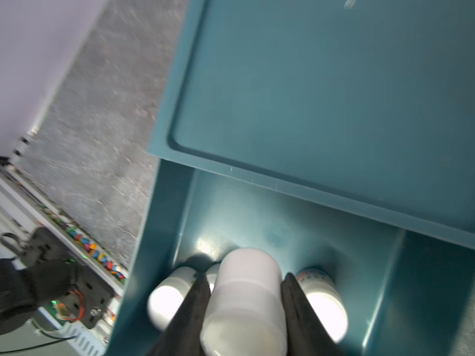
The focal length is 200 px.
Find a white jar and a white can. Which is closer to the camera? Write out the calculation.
White jar: pixel (244, 328), depth ≈ 6.2 cm
White can: pixel (317, 284), depth ≈ 14.4 cm
Depths: 6.2 < 14.4
Closer to the camera: white jar
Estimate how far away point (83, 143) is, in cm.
38.2
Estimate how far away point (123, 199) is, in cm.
36.1
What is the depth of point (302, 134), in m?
0.102
